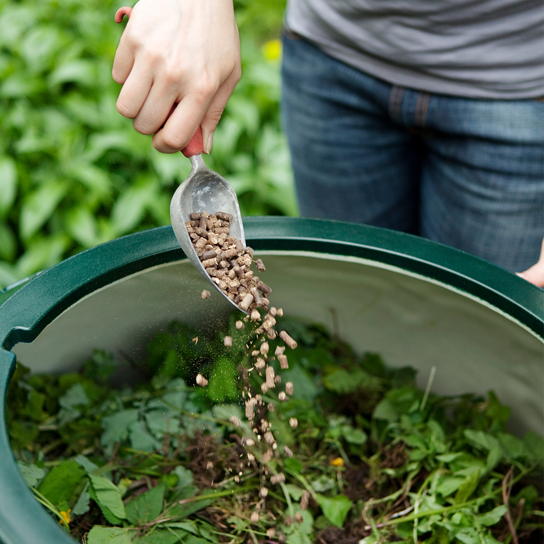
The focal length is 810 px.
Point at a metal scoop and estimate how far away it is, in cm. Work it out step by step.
Pixel: (203, 200)
Edges: (196, 131), (230, 303)
Span in pixels = sqrt((230 - 196)^2 + (303 - 131)^2) = 175 px
Actual span ≈ 17.0 cm
Distance = focal length * actual span / span in pixels = 810 * 17.0 / 175 = 78.7 cm
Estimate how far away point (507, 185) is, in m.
0.909
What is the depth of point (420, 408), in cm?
93.1
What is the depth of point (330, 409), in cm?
97.1
